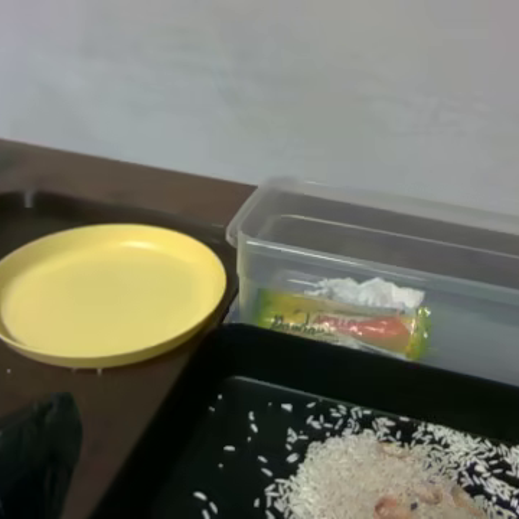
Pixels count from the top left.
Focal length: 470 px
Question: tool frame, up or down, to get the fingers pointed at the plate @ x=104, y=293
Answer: down

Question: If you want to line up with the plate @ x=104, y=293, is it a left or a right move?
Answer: left

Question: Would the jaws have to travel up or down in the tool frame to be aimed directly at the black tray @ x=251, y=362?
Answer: down

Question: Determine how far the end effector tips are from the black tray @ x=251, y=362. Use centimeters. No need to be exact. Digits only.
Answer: 23

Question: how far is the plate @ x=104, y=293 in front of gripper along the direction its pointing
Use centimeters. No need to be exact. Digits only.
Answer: 27

